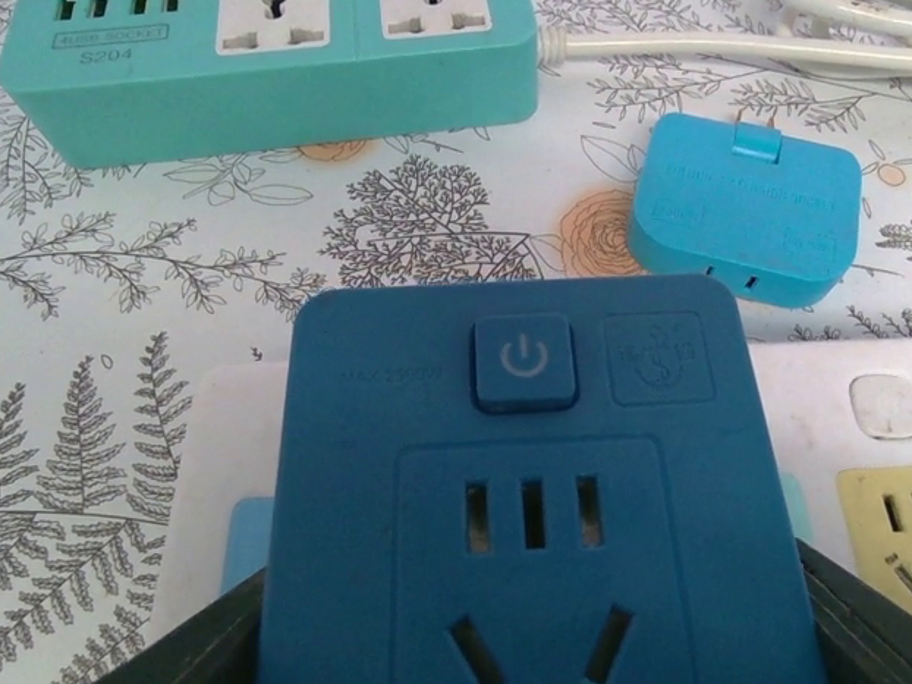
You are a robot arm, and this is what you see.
1. If the light blue plug adapter at (747, 201) and the teal power strip at (147, 79) got mixed up and traded places, where would the light blue plug adapter at (747, 201) sit relative to the teal power strip at (147, 79) afterward, left or right?
left
2. Suppose something hits the light blue plug adapter at (747, 201) on the side next to the teal power strip at (147, 79). Does the light blue plug adapter at (747, 201) move left or right in the image?
right
